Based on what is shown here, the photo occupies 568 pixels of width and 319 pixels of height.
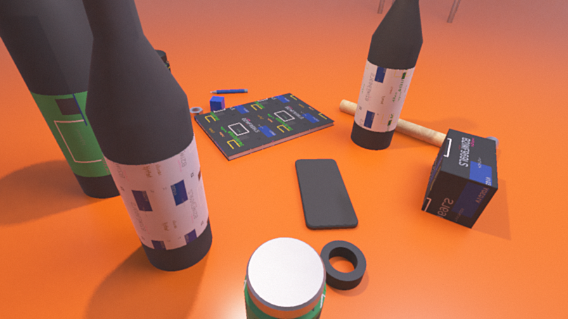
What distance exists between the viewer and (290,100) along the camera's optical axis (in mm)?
647

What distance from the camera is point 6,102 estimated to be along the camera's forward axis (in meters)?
0.610

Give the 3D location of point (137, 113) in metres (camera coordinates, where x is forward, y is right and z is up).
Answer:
(0.200, -0.104, 0.033)

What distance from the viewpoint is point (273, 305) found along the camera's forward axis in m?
0.182

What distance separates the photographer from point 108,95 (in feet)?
0.639

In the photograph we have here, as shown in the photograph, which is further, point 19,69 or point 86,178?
point 86,178

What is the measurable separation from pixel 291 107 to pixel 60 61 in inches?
16.33

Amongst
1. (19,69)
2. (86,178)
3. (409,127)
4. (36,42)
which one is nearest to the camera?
(36,42)

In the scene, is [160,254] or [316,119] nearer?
[160,254]

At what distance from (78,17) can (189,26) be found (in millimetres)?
1066

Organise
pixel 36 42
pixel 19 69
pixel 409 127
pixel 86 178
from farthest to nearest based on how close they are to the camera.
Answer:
1. pixel 409 127
2. pixel 86 178
3. pixel 19 69
4. pixel 36 42

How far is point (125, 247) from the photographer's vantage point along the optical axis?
1.094 ft

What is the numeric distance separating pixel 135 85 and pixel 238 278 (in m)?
0.220

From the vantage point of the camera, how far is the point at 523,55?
106.6 cm

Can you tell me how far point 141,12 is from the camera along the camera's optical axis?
1430 mm

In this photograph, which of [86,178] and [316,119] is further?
[316,119]

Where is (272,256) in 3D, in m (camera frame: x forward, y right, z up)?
(0.210, -0.008, -0.073)

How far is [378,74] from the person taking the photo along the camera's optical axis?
0.440 metres

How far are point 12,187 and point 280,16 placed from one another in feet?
4.593

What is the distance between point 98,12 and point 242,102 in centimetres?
48.0

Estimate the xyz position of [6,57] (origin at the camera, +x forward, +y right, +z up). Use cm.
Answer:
(82.9, -81.6, 29.9)

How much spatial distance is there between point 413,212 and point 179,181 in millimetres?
316

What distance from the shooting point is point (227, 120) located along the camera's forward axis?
564 millimetres
